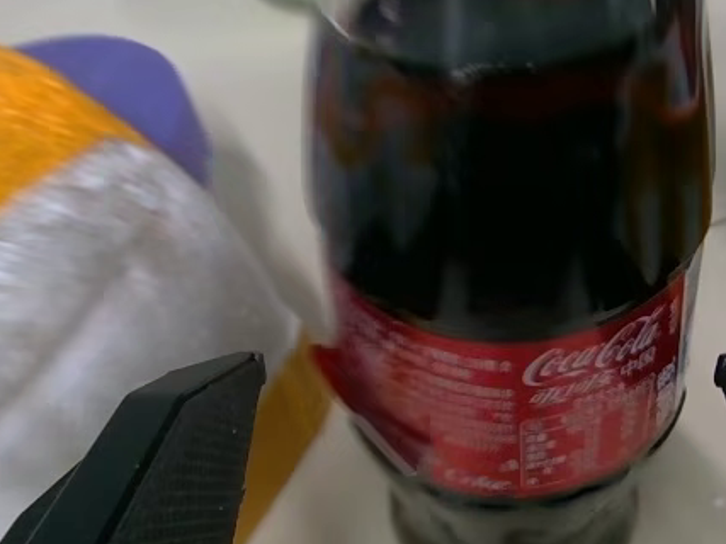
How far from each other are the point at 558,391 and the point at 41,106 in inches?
4.50

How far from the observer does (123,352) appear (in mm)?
124

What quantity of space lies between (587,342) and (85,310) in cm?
8.3

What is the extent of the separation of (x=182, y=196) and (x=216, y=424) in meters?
0.065

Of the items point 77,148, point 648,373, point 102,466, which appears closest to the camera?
point 102,466

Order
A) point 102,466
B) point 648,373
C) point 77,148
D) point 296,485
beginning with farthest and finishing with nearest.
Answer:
point 296,485, point 77,148, point 648,373, point 102,466

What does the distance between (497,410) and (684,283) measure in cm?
3.5

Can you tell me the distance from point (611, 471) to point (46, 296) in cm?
9.7

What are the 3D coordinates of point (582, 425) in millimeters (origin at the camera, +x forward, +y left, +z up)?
(95, -32, -23)

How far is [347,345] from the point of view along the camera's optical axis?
0.350 feet

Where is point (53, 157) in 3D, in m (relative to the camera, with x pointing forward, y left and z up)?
(0.131, 0.057, 0.021)

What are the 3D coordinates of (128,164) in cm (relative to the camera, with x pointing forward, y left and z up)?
(13.4, 4.4, 2.0)

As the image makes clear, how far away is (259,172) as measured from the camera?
0.270m

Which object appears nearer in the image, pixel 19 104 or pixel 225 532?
pixel 225 532

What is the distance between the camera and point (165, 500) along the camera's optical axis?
0.231 ft

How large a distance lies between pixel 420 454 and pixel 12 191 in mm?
85

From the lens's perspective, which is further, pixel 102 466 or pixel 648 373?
pixel 648 373

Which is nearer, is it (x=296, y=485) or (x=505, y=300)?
(x=505, y=300)

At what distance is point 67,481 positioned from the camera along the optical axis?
6.8 cm

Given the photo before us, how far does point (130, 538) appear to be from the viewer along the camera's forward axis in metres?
0.063

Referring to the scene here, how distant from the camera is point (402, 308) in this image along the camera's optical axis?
90mm

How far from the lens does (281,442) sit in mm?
180

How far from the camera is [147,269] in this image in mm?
128
